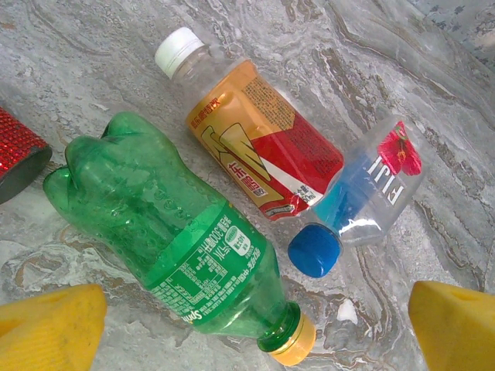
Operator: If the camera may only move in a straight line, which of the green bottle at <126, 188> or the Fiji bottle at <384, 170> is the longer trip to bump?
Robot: the Fiji bottle
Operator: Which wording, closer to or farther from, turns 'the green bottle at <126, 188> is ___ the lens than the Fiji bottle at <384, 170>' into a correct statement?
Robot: closer to
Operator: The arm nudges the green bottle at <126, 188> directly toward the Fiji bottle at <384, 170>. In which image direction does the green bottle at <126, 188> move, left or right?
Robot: right
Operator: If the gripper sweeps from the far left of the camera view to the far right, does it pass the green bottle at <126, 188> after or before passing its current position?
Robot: before
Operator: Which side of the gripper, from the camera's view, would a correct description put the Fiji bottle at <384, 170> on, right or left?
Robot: right
